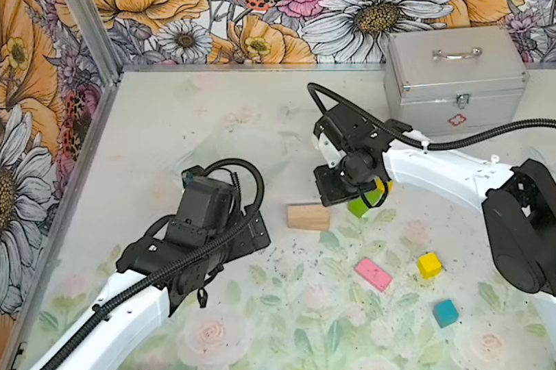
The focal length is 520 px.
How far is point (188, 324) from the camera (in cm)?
86.3
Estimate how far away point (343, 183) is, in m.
0.86
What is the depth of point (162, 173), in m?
1.05
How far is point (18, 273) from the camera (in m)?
0.92
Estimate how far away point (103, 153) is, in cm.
109.8
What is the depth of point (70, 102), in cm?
109.6
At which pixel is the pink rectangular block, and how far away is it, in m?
(380, 279), 0.906 m
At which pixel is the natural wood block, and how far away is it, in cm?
(297, 216), 94.9 cm
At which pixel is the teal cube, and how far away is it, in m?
(445, 312), 0.868 m
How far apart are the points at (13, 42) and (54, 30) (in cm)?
13.3
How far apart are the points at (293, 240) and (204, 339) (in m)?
0.22
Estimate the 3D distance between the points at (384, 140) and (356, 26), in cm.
52.3
